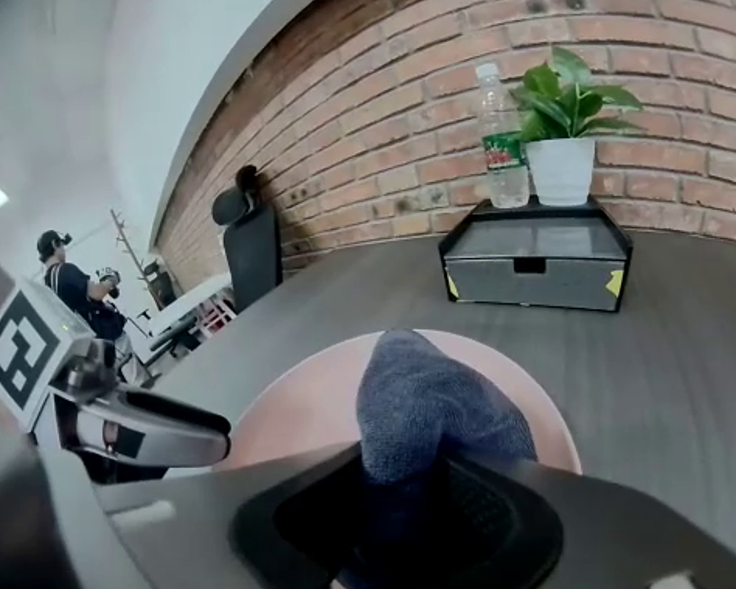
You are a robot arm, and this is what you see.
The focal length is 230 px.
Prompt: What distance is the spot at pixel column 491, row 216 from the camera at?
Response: Its depth is about 335 mm.

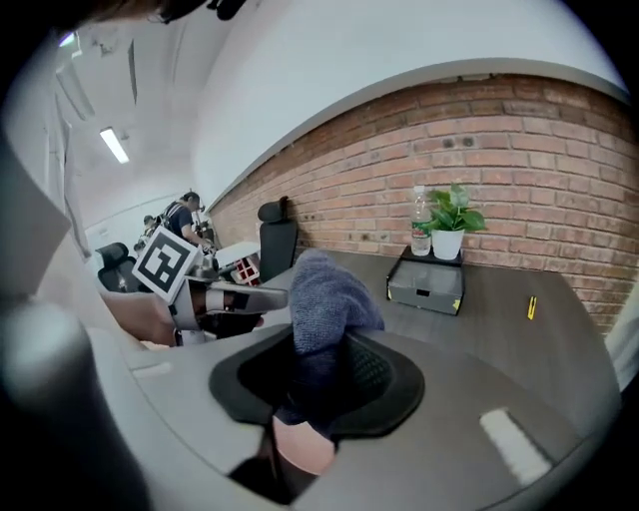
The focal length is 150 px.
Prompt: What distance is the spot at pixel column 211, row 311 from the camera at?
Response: Its depth is about 141 mm.

